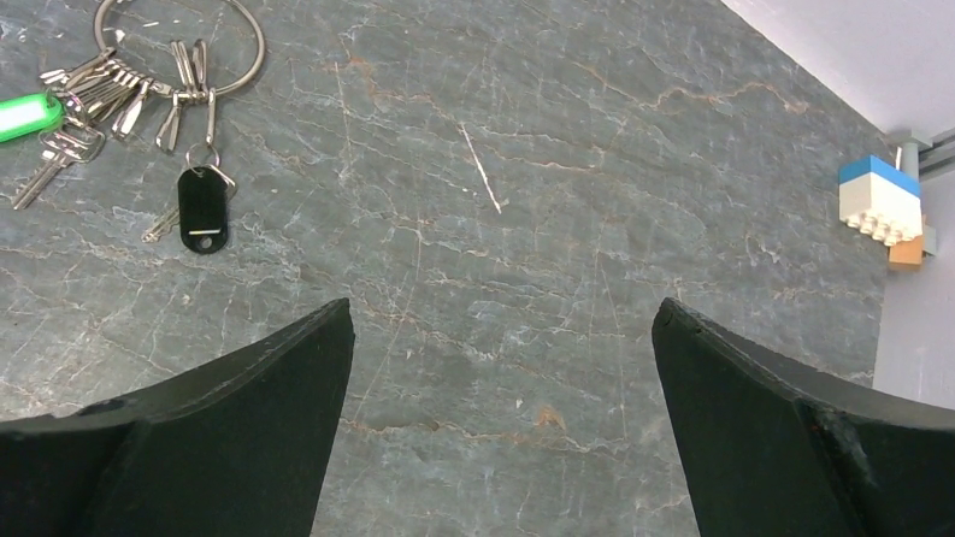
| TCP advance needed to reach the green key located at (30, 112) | 13.6 centimeters |
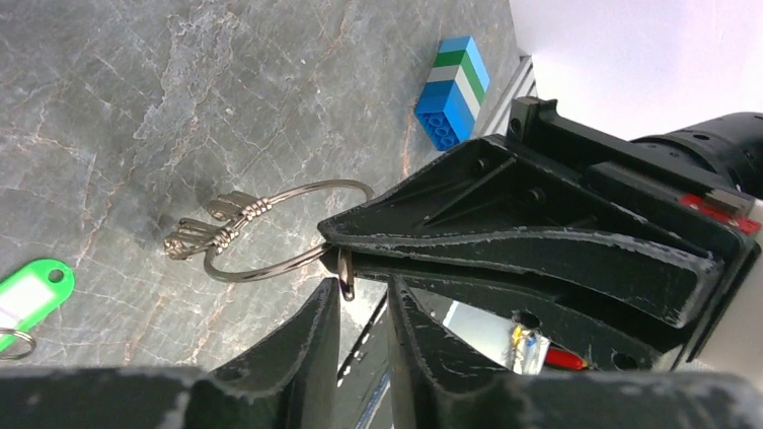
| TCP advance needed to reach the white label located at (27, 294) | 1.9 centimeters |
